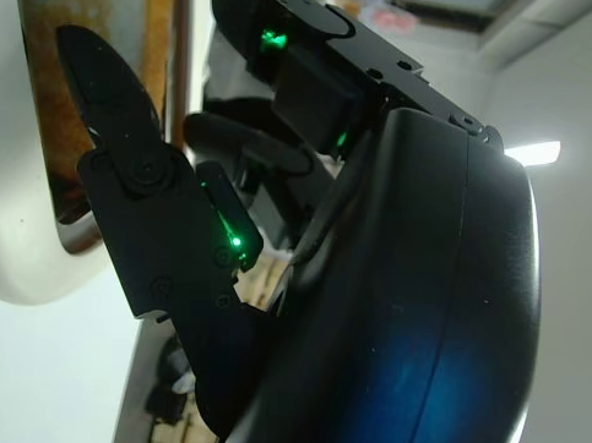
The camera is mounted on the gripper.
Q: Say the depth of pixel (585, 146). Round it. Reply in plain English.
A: From where the picture was taken, pixel (585, 146) is about 89 inches away.
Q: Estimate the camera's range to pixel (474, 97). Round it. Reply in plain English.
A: The distance from the camera to pixel (474, 97) is 134 inches.
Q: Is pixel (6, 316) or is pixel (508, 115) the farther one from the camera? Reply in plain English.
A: When pixel (6, 316) and pixel (508, 115) are compared by camera distance, the farther is pixel (508, 115).
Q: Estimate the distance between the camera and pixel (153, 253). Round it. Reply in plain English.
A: Judging by eye, pixel (153, 253) is 3 inches from the camera.
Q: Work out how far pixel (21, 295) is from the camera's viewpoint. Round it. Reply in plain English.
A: The distance from the camera to pixel (21, 295) is 4 inches.
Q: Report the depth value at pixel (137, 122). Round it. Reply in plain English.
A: The depth of pixel (137, 122) is 3 inches.
